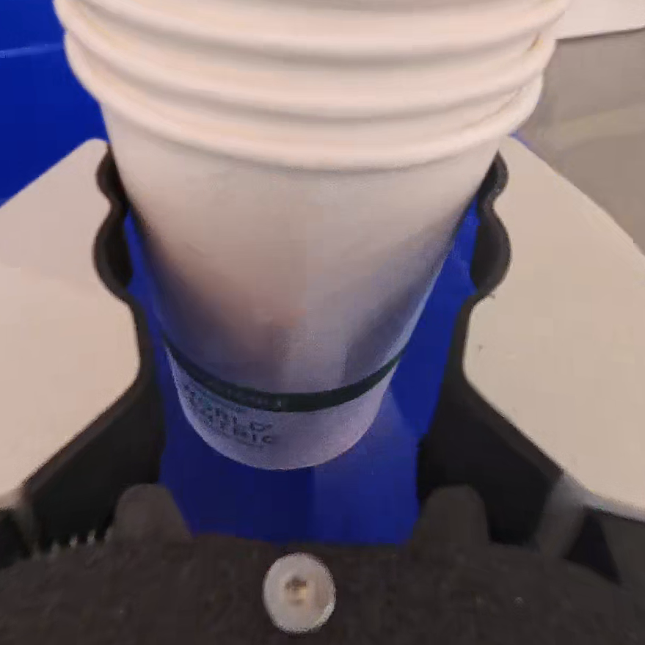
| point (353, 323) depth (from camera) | 11 centimetres |
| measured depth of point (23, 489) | 7 centimetres |
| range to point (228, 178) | 8 centimetres |
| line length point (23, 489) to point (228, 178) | 4 centimetres |
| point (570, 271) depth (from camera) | 9 centimetres |
